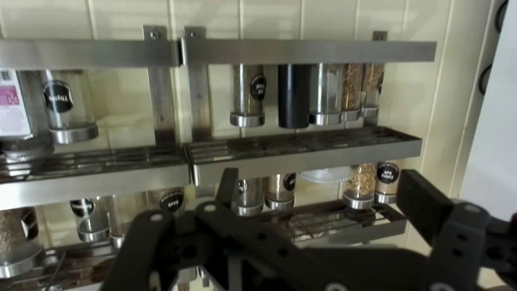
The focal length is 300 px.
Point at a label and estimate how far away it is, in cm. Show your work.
Pixel: (56, 88)
Opposite edges: (54, 80), (60, 112)
Apparent size = sqrt((60 - 54)^2 + (112 - 80)^2) = 33 px
Physical size ≈ 3.0 cm
Depth = focal length * physical size / apparent size = 300 * 3.0 / 33 = 27.3 cm
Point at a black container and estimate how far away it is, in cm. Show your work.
Pixel: (293, 73)
Opposite edges: (293, 128), (294, 64)
Apparent size = sqrt((294 - 293)^2 + (128 - 64)^2) = 64 px
Physical size ≈ 7.1 cm
Depth = focal length * physical size / apparent size = 300 * 7.1 / 64 = 33.3 cm
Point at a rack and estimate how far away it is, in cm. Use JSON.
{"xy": [264, 156], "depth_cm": 33.8}
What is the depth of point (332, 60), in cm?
32.3
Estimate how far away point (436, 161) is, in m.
0.54
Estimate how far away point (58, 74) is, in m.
0.28
